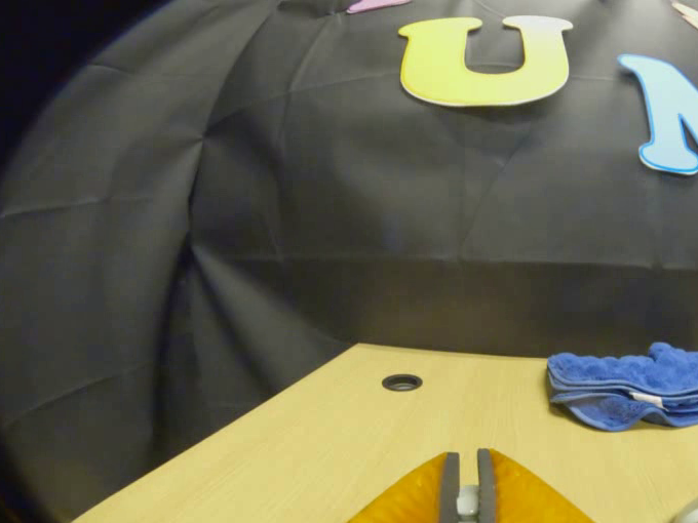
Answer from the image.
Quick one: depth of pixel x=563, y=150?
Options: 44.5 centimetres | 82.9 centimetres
44.5 centimetres
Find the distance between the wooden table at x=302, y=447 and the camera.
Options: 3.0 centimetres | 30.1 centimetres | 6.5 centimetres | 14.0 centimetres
30.1 centimetres
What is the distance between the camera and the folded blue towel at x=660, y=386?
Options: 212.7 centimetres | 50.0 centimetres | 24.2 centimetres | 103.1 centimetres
24.2 centimetres
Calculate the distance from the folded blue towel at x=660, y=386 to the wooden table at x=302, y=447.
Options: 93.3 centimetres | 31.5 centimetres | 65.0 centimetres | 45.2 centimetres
45.2 centimetres
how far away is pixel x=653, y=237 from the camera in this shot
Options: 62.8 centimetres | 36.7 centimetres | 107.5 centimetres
36.7 centimetres
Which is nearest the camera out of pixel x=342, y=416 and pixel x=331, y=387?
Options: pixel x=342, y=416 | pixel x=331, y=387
pixel x=342, y=416
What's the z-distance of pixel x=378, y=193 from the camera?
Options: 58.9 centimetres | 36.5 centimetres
58.9 centimetres
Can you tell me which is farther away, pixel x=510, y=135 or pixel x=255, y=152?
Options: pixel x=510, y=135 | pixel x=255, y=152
pixel x=255, y=152
